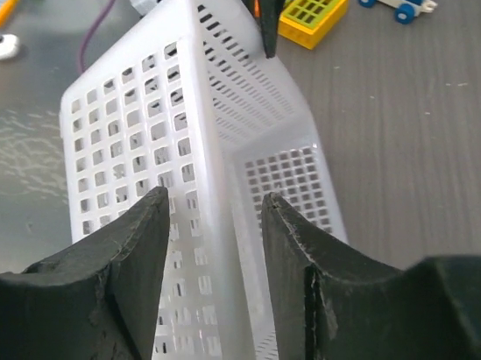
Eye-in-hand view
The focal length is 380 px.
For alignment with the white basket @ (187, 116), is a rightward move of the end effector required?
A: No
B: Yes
A
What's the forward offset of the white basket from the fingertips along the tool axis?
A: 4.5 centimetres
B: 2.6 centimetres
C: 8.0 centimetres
B
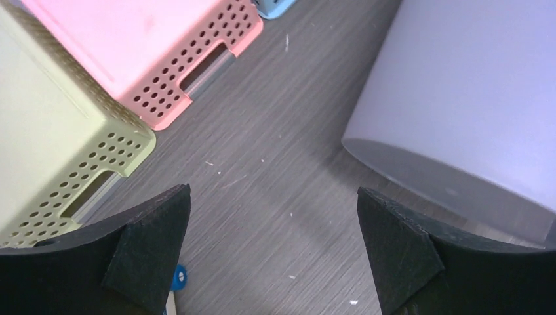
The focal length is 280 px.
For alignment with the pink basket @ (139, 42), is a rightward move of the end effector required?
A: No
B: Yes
A
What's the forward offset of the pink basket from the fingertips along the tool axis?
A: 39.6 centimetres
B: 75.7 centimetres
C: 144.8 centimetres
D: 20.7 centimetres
D
